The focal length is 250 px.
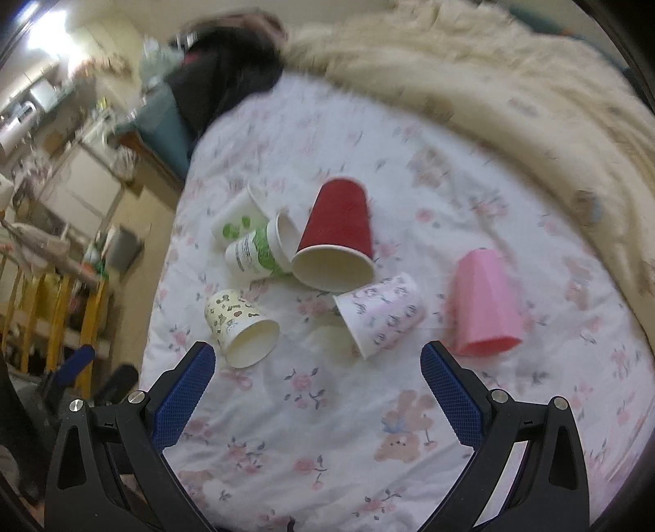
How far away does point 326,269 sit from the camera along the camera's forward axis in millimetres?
268

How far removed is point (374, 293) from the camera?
0.214 m

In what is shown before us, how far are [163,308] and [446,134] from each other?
53.6 centimetres

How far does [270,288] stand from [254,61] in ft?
3.356

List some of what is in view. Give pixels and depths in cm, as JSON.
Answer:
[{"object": "green-banded paper cup", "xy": [258, 254], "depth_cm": 27.5}, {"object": "red cup", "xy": [338, 240], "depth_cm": 22.9}, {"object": "pink plastic cup", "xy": [485, 305], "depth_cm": 18.3}, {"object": "yellow patterned cup", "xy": [240, 327], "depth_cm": 23.2}, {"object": "green logo", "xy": [236, 219], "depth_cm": 32.1}]

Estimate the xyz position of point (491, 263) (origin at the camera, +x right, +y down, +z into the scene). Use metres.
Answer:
(0.168, -0.008, 0.202)

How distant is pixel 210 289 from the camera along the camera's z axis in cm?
34.6

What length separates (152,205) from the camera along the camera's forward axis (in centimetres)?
150.9

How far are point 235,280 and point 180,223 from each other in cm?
19.7

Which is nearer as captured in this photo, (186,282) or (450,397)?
(450,397)

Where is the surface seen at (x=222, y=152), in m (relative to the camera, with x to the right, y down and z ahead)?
(-0.207, -0.263, 0.481)

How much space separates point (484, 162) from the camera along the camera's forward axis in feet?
0.940

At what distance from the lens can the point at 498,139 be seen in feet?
0.854

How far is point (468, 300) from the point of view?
20.1 centimetres

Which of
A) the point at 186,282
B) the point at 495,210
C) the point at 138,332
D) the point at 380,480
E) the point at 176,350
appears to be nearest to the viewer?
the point at 380,480

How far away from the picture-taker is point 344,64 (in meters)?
0.447

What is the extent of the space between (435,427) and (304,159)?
1.423ft

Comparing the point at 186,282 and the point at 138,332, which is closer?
the point at 186,282
